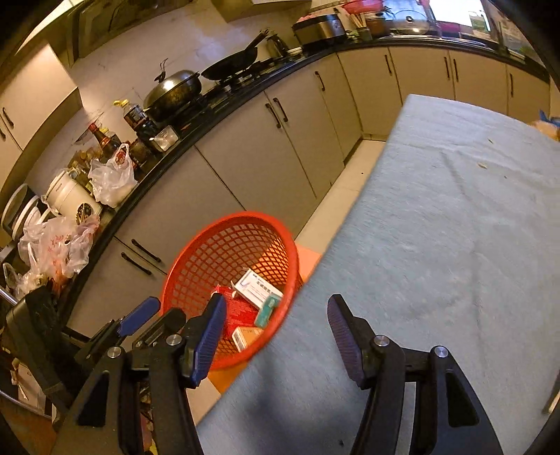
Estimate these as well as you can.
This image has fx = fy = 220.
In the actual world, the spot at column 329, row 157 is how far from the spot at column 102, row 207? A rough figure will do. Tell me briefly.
That's roughly 121 cm.
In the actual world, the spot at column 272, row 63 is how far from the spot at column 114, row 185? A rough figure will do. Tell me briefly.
That's roughly 133 cm.
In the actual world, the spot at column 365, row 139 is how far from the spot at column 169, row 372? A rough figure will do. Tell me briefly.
That's roughly 177 cm.
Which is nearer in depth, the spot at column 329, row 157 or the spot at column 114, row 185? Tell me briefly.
That would be the spot at column 114, row 185.
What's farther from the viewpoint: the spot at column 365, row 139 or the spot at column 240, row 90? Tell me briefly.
The spot at column 365, row 139 is more distant.
